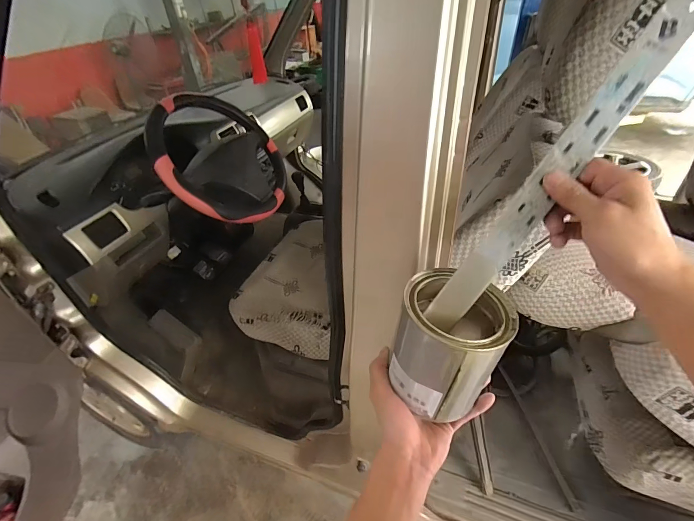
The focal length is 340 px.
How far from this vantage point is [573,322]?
1.899 feet

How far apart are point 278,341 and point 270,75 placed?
124.8 centimetres

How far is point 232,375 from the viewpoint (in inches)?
48.96

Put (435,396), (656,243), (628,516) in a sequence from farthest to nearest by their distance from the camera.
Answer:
(628,516) > (435,396) > (656,243)

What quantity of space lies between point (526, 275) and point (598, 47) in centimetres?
33.4

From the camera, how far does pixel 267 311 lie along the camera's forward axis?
92.2 centimetres

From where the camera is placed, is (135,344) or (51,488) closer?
(51,488)

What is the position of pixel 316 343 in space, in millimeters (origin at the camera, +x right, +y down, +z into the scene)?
(-81, 216, 884)

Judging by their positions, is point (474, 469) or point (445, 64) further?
point (474, 469)

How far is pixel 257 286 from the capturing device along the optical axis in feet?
3.334

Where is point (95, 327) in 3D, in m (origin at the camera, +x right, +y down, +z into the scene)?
(-0.786, 0.209, 1.058)

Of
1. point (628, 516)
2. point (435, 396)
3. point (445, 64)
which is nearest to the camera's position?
point (445, 64)

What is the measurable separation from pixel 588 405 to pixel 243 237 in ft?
4.639

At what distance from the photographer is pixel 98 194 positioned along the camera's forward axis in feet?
3.011

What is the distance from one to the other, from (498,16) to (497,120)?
54.1 centimetres

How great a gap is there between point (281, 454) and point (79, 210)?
112.5 centimetres

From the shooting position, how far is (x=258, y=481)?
1336 mm

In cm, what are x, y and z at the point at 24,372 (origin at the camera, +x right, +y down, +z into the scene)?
(-75.3, 26.1, 79.0)

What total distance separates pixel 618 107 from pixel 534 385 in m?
0.896

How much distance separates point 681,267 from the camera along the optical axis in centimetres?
24.6

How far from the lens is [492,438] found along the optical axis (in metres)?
0.898

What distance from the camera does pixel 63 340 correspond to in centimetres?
101.9
